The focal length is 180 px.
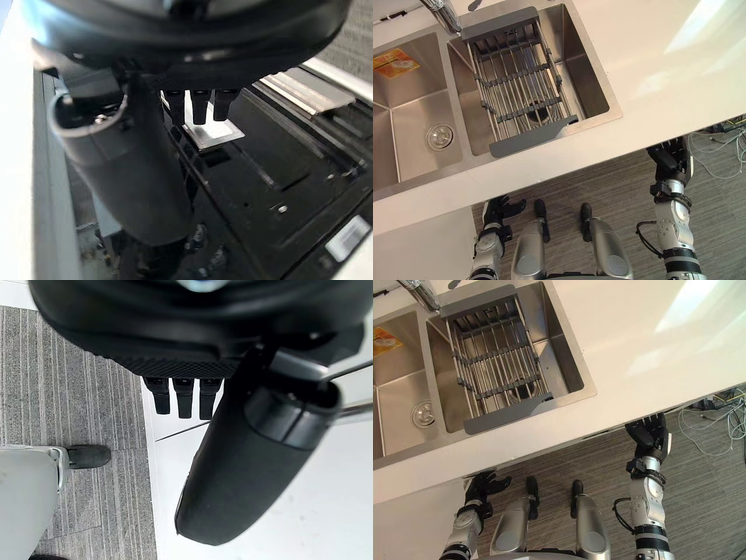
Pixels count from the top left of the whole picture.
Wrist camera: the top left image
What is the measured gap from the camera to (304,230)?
14.4cm

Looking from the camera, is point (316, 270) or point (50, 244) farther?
point (316, 270)

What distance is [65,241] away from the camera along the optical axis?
0.096 m

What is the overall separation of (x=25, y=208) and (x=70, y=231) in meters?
0.026

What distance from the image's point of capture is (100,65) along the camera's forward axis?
0.048 m

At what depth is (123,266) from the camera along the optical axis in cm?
9.9

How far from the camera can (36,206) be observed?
9.5cm

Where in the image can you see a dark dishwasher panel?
[274, 193]

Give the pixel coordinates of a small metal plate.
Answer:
[212,133]

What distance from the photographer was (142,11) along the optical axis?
0.126 ft

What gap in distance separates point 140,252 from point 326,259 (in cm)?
14.1

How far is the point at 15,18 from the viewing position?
26.5 centimetres

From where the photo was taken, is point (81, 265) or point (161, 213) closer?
point (161, 213)

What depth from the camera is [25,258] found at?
0.077 meters

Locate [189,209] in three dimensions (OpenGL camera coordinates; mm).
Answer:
(0, -28, -72)

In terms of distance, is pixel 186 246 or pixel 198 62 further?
pixel 186 246

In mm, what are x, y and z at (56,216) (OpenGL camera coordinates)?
(-75, -43, -100)

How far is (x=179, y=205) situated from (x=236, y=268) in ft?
0.317

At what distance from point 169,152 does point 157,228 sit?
0.029 m
